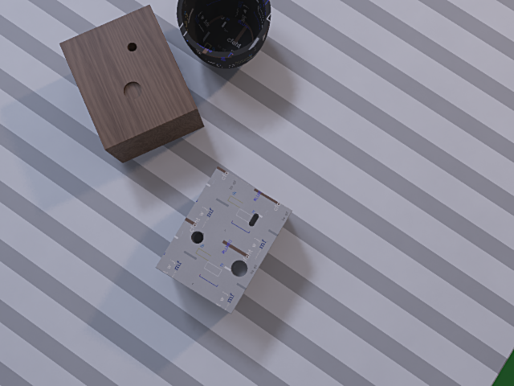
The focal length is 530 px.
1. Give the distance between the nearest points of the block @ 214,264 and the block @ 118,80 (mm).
about 57 mm
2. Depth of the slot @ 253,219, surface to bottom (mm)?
about 10 mm
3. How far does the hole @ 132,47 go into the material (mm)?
about 14 mm
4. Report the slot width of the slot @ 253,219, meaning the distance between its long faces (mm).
about 5 mm
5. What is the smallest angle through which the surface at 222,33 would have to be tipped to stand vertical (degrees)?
about 90°
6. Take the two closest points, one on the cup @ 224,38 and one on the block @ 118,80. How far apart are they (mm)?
about 16 mm
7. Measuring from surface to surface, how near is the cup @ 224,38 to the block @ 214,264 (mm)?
about 101 mm
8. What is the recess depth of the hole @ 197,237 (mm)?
about 21 mm
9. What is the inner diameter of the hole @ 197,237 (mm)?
about 11 mm
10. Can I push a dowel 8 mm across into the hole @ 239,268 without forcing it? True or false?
true
